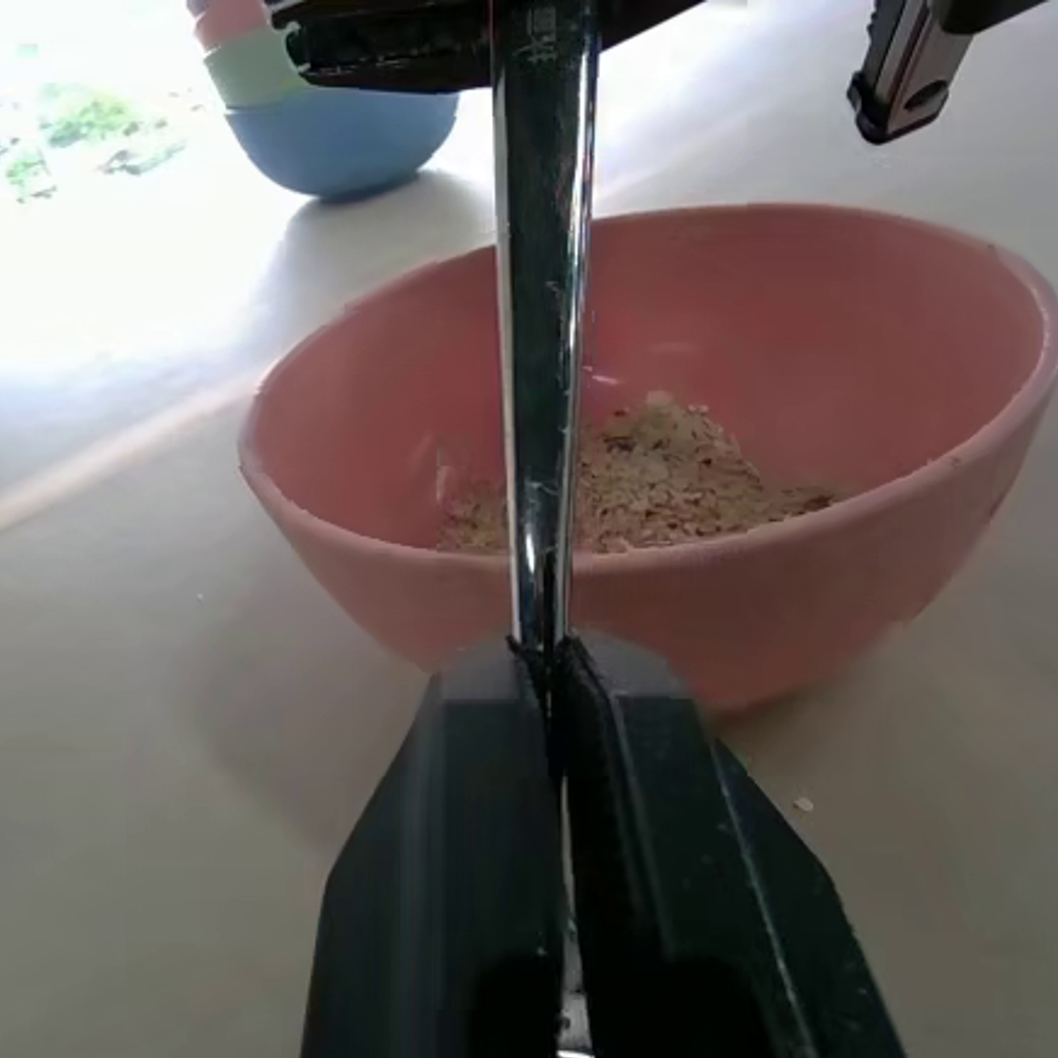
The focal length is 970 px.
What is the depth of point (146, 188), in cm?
61.5
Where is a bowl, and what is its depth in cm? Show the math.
Location: (331, 144)
Edge pixels: (237, 138), (436, 150)
Size in the image = √((436 - 237)² + (150 - 138)²) = 199 px
Actual size ≈ 9.9 cm
Depth = focal length · actual size / size in the image = 970 · 9.9 / 199 = 48.3 cm
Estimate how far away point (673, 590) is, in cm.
11.8
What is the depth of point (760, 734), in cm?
15.4
